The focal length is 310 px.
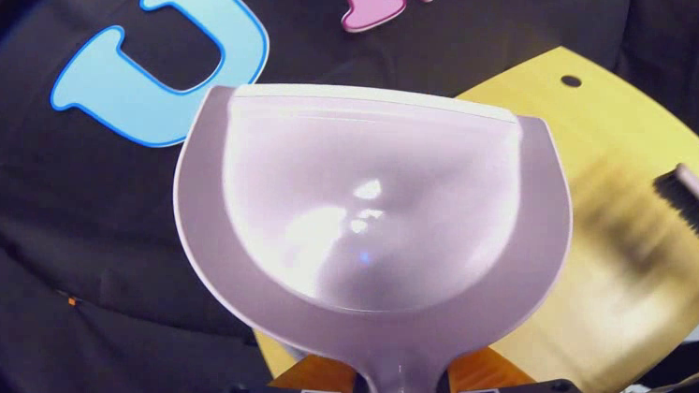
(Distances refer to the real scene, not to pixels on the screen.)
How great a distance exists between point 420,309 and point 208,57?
48.2cm

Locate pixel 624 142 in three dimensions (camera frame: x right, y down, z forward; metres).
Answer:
(0.584, -0.156, 0.436)

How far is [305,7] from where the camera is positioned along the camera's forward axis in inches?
14.93

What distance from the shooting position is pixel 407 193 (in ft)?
0.550

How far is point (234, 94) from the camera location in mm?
162

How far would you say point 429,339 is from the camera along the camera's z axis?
0.373 feet

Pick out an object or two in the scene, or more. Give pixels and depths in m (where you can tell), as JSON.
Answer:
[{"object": "pale lilac dustpan", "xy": [370, 206], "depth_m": 0.169}, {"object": "small broom", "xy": [697, 206]}, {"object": "yellow desktop", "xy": [622, 300]}]

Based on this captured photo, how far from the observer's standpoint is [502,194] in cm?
15.8

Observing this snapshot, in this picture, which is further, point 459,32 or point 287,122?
point 459,32

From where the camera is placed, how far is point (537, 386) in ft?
0.197

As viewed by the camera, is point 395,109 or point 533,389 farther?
point 395,109

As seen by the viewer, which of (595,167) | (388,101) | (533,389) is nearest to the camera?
(533,389)

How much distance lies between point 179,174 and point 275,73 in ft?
1.352

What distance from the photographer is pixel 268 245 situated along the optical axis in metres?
0.155

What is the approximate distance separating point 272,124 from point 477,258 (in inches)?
5.66

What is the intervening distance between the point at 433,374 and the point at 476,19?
67.3cm

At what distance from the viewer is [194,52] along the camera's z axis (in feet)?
1.211

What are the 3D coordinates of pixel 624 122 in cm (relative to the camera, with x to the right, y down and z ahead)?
(61.6, -22.1, 45.1)
